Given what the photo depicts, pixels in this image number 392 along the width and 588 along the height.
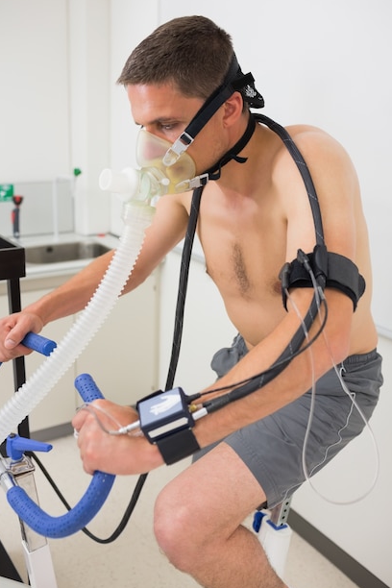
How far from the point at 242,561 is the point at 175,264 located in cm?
158

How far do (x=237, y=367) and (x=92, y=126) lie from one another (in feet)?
6.99

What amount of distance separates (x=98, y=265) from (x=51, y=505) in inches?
47.8

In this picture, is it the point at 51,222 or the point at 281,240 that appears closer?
the point at 281,240

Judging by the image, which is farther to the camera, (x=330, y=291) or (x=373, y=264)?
(x=373, y=264)

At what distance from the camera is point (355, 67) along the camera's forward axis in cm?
167

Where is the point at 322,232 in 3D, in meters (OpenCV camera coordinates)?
(0.22, -0.11, 1.02)

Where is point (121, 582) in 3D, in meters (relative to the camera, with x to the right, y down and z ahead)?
(-0.25, 0.95, 1.94)

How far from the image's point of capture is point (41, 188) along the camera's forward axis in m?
2.88

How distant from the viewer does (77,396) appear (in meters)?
2.67

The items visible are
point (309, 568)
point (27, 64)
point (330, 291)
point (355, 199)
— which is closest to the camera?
point (330, 291)

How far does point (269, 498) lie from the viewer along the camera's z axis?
1.30 metres

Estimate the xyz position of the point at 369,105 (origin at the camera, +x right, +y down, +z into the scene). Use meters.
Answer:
(0.49, -0.53, 1.66)

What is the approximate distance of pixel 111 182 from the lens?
0.98 meters

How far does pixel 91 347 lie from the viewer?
2.65m

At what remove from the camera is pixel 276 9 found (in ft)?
6.24

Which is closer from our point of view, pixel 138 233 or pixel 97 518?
pixel 138 233

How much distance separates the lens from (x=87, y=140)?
9.35 feet

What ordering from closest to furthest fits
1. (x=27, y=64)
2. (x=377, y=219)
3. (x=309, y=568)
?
(x=377, y=219), (x=309, y=568), (x=27, y=64)

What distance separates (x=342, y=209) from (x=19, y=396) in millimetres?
668

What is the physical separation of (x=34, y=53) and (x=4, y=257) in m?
1.76

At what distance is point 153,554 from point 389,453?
90 cm

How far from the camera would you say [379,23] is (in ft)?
5.19
